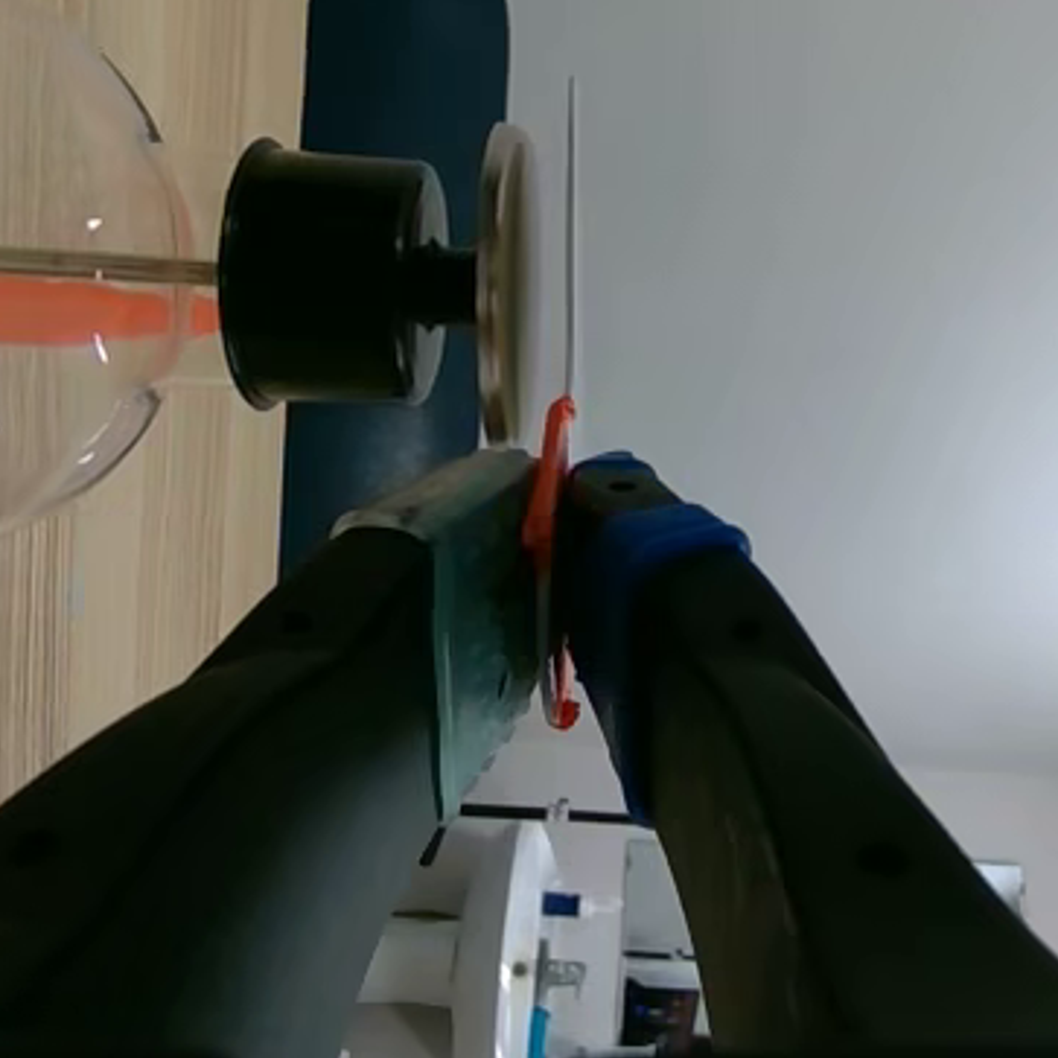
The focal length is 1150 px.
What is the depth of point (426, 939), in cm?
220.3
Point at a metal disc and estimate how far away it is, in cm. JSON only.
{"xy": [505, 301], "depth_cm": 15.1}
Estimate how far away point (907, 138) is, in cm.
111.0
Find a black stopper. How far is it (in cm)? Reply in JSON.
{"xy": [342, 281], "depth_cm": 14.9}
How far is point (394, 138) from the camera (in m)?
0.60
